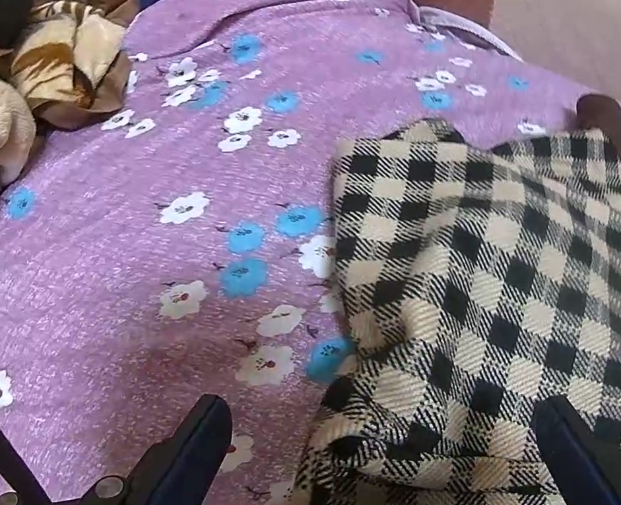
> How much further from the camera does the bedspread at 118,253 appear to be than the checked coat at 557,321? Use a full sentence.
How much farther the bedspread at 118,253 is than the checked coat at 557,321 from the camera: 2.1 in.
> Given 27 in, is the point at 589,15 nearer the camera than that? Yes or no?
yes
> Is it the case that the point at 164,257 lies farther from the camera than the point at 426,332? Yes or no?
yes
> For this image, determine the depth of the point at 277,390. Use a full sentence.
In this image, the depth of the point at 277,390 is roughly 6.3 in.
